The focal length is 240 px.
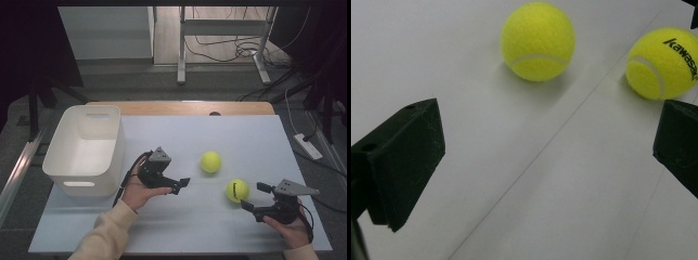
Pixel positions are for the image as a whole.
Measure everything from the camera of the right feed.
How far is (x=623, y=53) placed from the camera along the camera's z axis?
0.275 metres

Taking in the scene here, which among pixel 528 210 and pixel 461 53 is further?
pixel 461 53

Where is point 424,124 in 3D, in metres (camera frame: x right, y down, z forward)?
(-0.034, -0.002, 0.082)

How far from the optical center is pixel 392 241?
5.67 inches

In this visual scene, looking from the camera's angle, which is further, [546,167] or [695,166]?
[546,167]

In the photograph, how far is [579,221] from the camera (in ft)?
0.544

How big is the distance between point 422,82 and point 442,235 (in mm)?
129

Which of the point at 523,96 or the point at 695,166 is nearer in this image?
the point at 695,166

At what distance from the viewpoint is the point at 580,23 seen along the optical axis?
294 mm

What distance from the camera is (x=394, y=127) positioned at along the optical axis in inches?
2.83

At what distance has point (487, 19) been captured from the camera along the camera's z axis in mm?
268

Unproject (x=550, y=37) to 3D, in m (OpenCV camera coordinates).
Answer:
(0.021, -0.072, 0.181)

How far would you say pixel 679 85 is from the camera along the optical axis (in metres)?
0.199

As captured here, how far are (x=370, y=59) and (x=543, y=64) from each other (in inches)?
6.12

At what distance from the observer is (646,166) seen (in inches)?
7.78

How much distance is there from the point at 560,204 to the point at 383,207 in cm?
12.9

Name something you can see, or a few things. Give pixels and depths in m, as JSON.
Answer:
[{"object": "printed ball", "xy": [666, 62], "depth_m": 0.193}]

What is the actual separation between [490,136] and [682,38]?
0.594 feet
